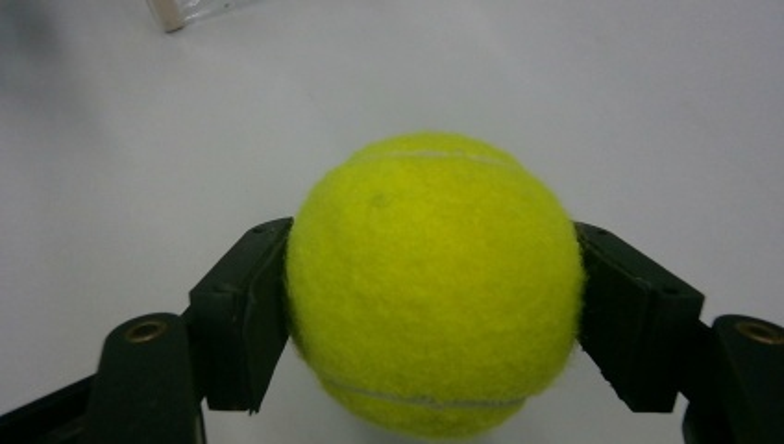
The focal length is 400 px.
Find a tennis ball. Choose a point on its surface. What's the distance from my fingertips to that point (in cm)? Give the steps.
Where the fingertips would meet: at (423, 245), depth ≈ 11.2 cm
Tennis ball: at (433, 271), depth ≈ 6.8 cm
Ahead = object depth − fingertip depth = 6.8 − 11.2 = -4.4 cm
Right of the fingertips ≈ -0.2 cm
Down from the fingertips ≈ 0.2 cm
Distance = √(ahead² + right² + down²) = √((-4.4)² + (-0.2)² + 0.2²) = 4.4 cm
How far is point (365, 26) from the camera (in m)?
0.217
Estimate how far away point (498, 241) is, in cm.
7.1
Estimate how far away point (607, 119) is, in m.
0.200
